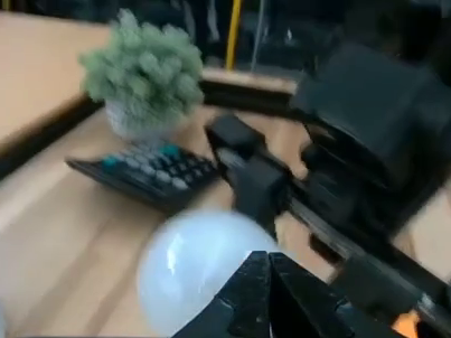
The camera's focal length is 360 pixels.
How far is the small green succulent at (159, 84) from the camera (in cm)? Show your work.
Real size ≈ 12.0 cm
Endpoints: (109, 39), (189, 111)
Apparent size = √((189 - 109)² + (111 - 39)²) = 108 px
Distance from the camera = focal length · real size / apparent size = 360 · 12.0 / 108 = 40.0 cm
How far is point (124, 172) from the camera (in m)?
0.37
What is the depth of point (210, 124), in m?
0.21
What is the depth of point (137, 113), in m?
0.42
